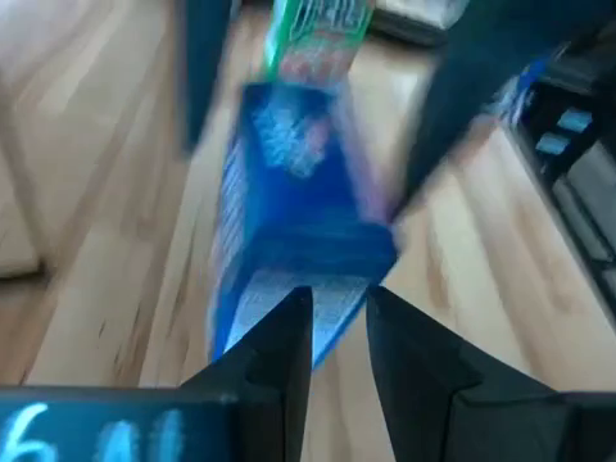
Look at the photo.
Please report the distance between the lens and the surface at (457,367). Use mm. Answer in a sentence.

The surface at (457,367) lies at roughly 64 mm from the camera.

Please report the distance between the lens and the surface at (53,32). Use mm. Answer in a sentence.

The surface at (53,32) lies at roughly 328 mm from the camera.

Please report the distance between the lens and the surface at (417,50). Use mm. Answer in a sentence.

The surface at (417,50) lies at roughly 520 mm from the camera.

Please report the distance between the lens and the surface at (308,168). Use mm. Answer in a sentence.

The surface at (308,168) lies at roughly 119 mm from the camera.

